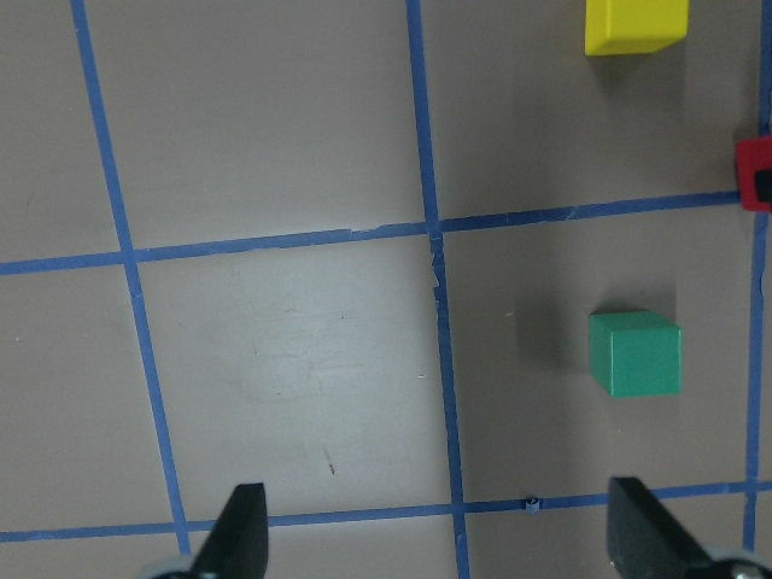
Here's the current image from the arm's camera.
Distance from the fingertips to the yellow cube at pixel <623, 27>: 31.7 cm.
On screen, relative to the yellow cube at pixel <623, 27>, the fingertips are lower.
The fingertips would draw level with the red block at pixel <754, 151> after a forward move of 23.4 cm.
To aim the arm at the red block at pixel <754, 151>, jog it 23.2 cm to the right and 12.7 cm up.
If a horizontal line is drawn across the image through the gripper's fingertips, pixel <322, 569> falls below it.
